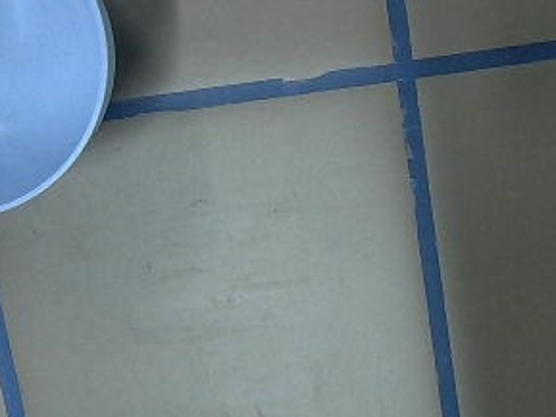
<question>Determine whether the surface at [95, 102] is located at a distance greater than 30 cm from the camera.
1) No
2) Yes</question>
<answer>2</answer>
<question>What's the as-the-crow-flies distance from the surface at [91, 100] to the surface at [531, 79]?
1) 22 cm
2) 14 cm</question>
<answer>1</answer>
<question>i need the depth for the surface at [489, 133]
1) 46 cm
2) 23 cm</question>
<answer>1</answer>
<question>How far is the surface at [489, 133] located from the surface at [549, 285]?
1) 3 cm
2) 9 cm
3) 5 cm</question>
<answer>2</answer>
<question>Is the surface at [2, 289] out past 40 cm from the camera?
1) Yes
2) No</question>
<answer>1</answer>
<question>For this image, is the surface at [531, 79] less than 95 cm away from the camera?
1) No
2) Yes</question>
<answer>2</answer>
